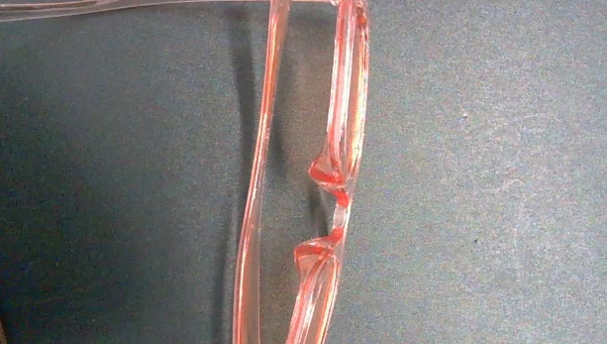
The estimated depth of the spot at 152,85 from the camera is 15.7 cm.
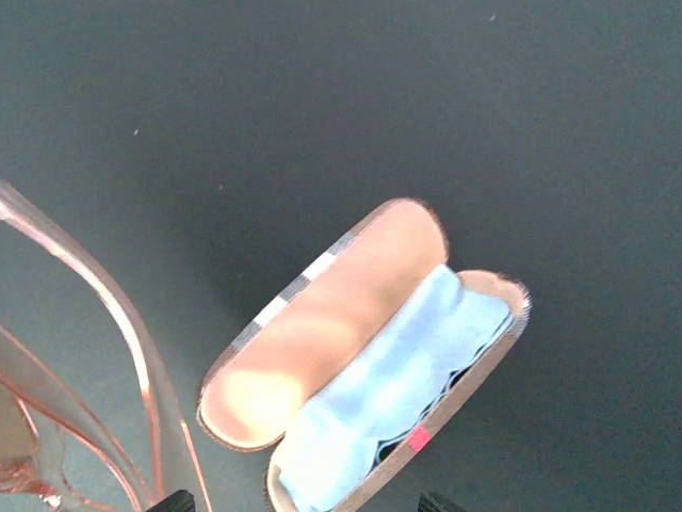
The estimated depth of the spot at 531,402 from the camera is 25.3 cm.
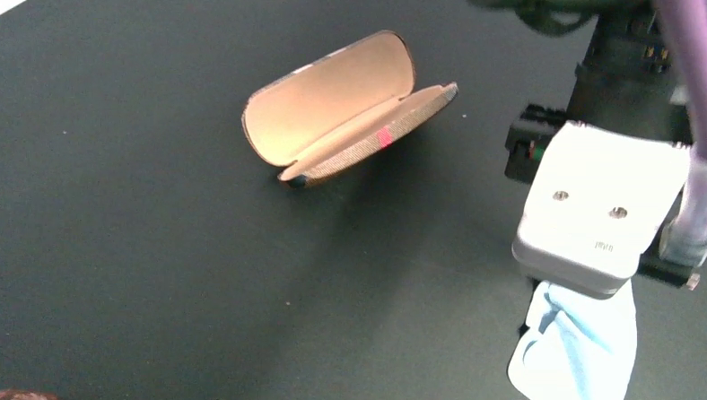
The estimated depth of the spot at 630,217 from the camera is 13.2 cm.
